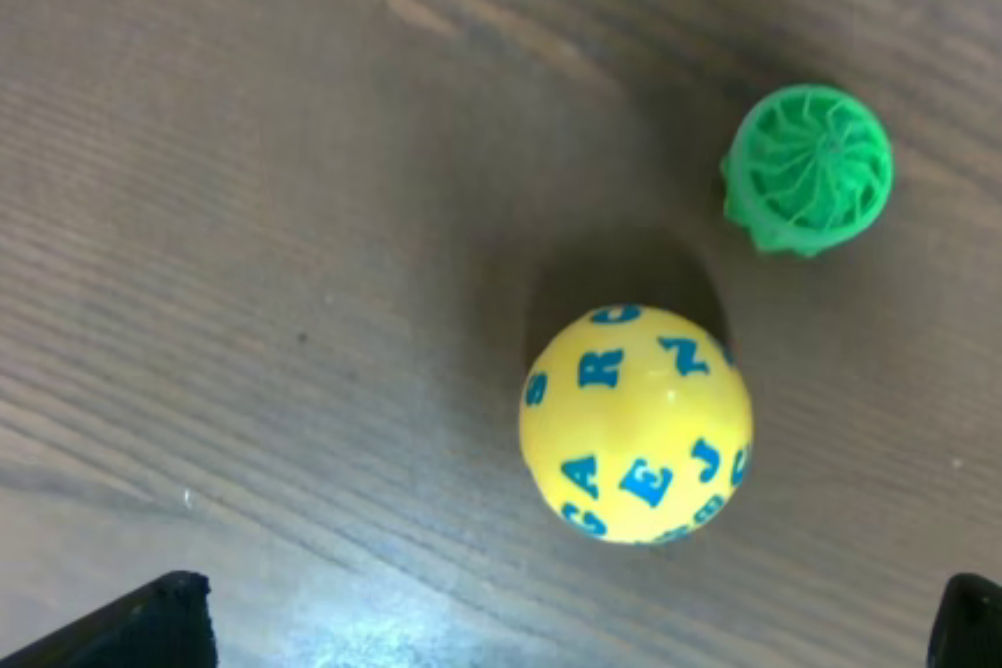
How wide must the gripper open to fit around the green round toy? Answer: 5.3 centimeters
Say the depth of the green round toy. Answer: 23.3 centimeters
